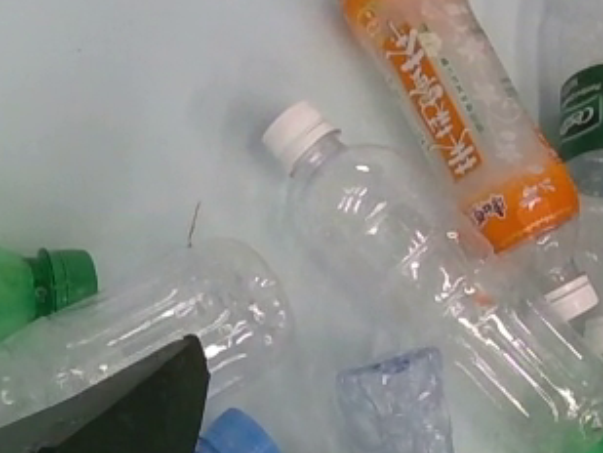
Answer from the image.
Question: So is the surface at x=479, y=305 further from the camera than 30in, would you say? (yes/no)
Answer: No

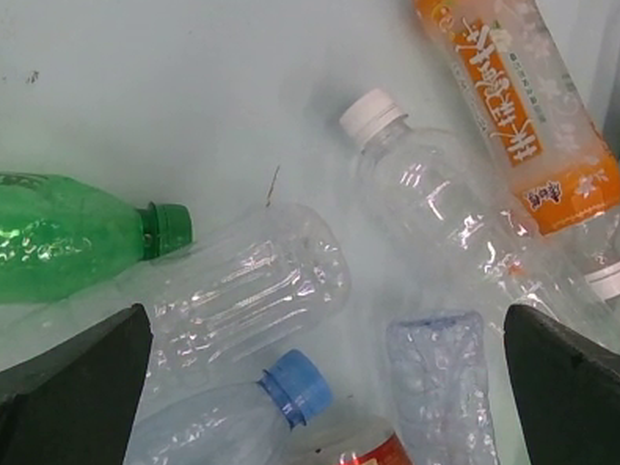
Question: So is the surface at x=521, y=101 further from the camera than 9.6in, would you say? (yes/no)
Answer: Yes

